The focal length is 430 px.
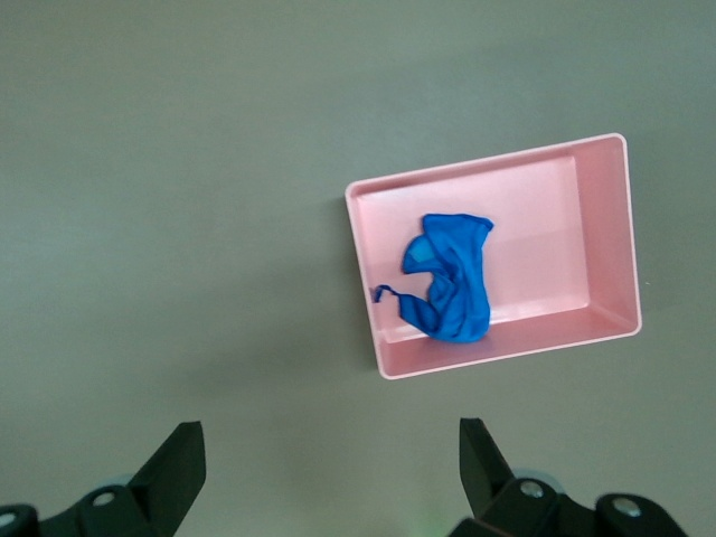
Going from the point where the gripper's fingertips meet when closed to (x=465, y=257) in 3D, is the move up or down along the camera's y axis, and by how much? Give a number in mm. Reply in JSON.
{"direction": "up", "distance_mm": 76}

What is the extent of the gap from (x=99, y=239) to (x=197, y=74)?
265 mm

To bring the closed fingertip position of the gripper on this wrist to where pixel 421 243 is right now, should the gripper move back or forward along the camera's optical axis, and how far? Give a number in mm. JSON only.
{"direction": "forward", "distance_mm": 425}

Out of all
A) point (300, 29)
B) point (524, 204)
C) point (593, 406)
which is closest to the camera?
point (300, 29)

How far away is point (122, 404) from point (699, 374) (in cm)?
86.0

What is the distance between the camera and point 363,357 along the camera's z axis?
63.1cm

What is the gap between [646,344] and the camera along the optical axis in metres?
0.63

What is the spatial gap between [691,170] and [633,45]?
0.609 feet

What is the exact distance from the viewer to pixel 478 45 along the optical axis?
55.5 cm

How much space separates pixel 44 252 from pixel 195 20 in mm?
379

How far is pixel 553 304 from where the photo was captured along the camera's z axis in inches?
24.32

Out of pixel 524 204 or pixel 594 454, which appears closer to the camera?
pixel 524 204

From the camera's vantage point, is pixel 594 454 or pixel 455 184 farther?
pixel 594 454

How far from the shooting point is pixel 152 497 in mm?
115

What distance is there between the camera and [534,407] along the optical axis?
644 mm

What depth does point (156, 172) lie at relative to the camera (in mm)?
583

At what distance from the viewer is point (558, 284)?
24.11 inches

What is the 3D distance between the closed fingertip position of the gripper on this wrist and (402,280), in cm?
45.5

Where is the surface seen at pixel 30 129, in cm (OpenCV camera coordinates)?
(-44.1, -18.9, 57.3)

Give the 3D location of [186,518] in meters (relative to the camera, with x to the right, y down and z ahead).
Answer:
(-0.275, 0.393, 0.678)

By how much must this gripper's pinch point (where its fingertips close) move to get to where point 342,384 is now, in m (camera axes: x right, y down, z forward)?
(-0.015, 0.108, 0.474)

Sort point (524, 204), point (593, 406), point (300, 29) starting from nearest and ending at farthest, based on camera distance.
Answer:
point (300, 29) → point (524, 204) → point (593, 406)

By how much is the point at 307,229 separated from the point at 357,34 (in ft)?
0.86

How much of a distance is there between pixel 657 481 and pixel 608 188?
476mm

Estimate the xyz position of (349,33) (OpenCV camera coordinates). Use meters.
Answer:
(-0.014, -0.305, 0.553)

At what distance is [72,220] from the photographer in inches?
23.42

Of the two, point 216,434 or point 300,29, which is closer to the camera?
point 300,29
